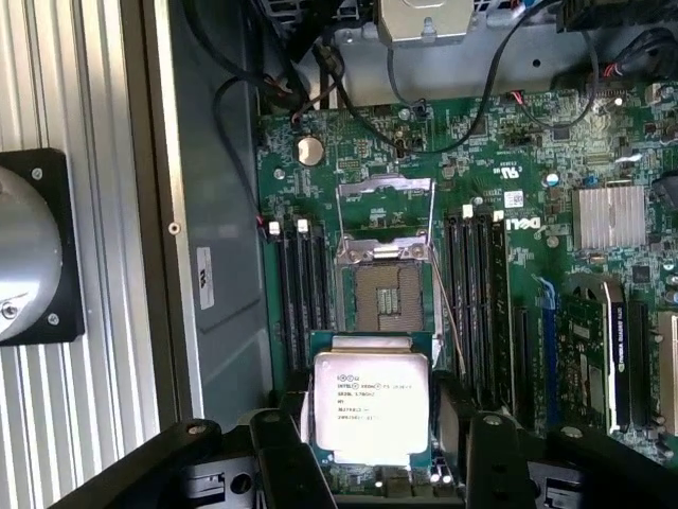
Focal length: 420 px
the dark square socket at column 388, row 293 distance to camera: 306 mm
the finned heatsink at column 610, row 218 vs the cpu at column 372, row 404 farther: the finned heatsink
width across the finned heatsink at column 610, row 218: 47 mm
